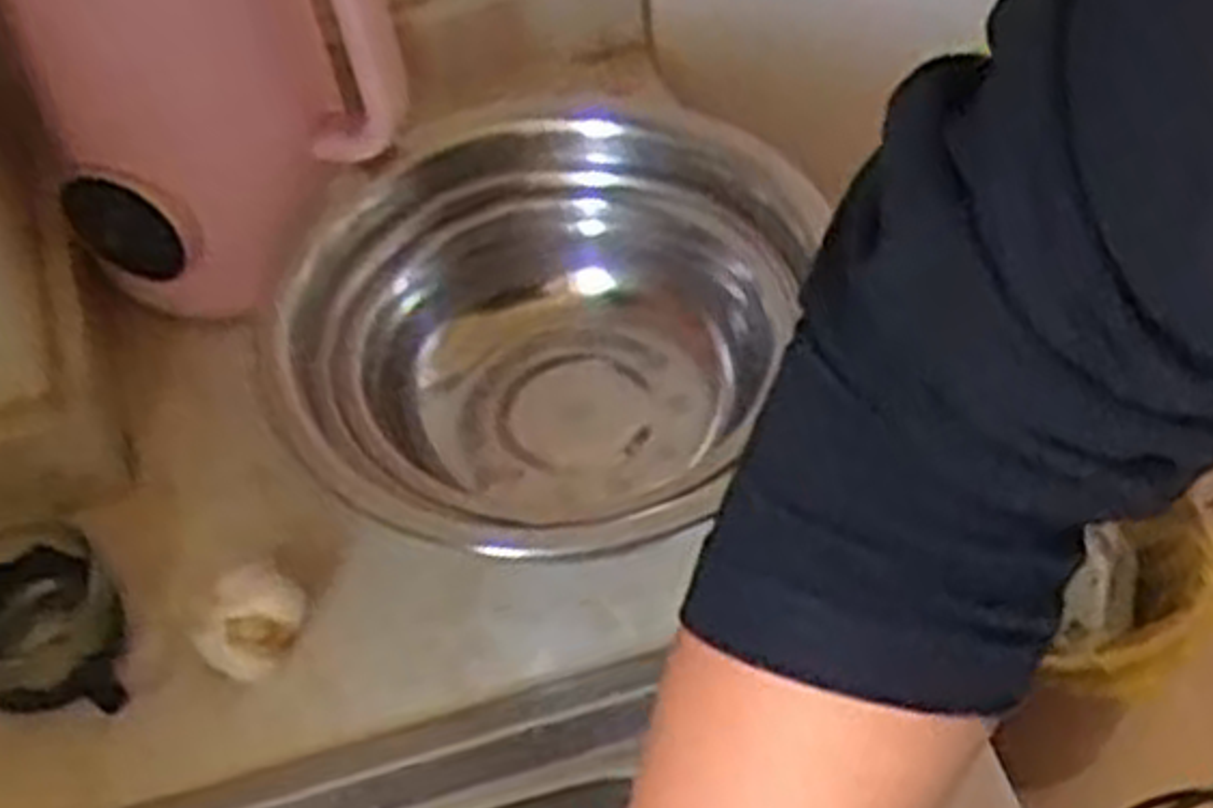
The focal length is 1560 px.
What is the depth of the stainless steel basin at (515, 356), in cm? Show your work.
Edge pixels: (266, 329), (794, 329)
Real span ≈ 24.4 cm
Span in pixels = 794 − 266 = 528 px
Distance = focal length × real span ÷ span in pixels = 1560 × 24.4 ÷ 528 = 72.1 cm
